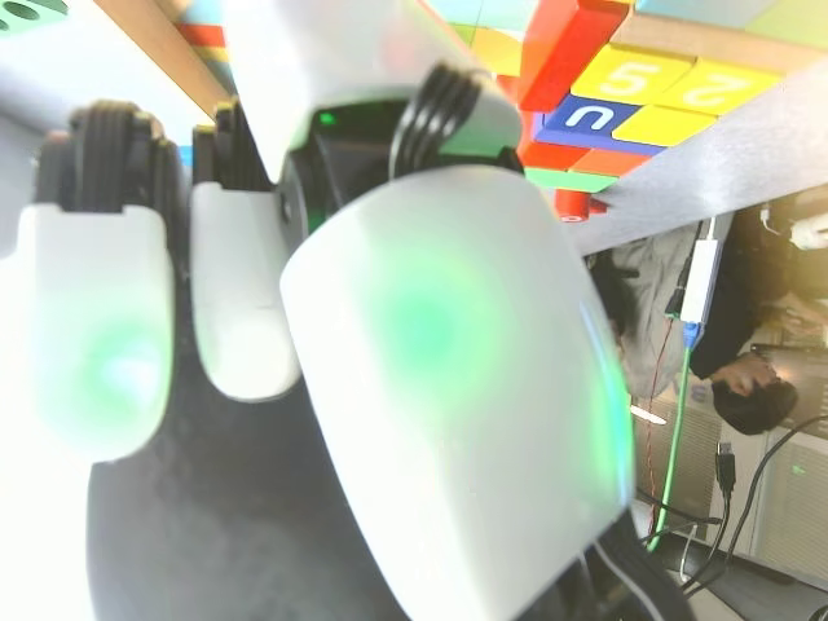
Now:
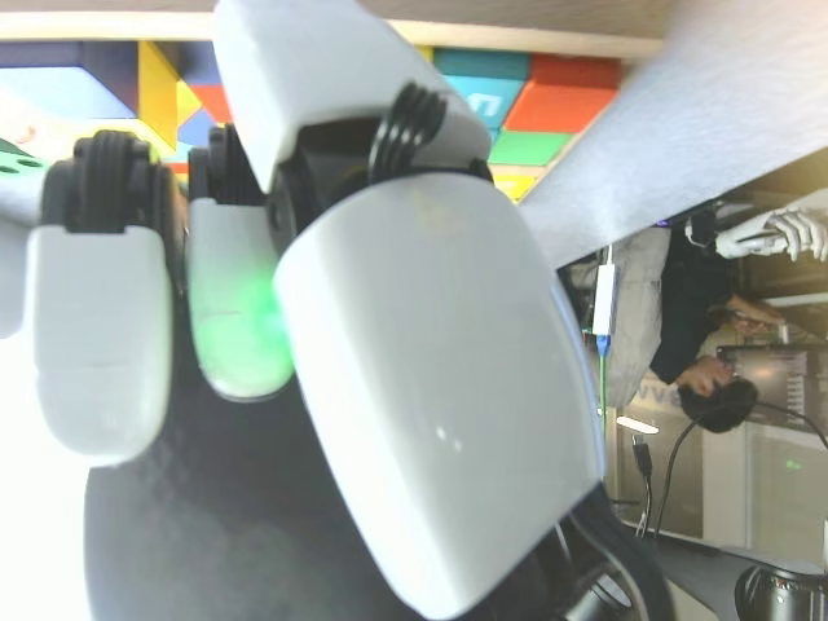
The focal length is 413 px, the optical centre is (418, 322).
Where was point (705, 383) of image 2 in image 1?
[744, 382]
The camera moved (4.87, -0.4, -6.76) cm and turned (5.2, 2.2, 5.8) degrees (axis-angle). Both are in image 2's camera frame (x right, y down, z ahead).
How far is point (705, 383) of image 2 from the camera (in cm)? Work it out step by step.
In image 1: (744, 382)
Lens distortion: too large to triangulate
Depth ≈ 162.4 cm
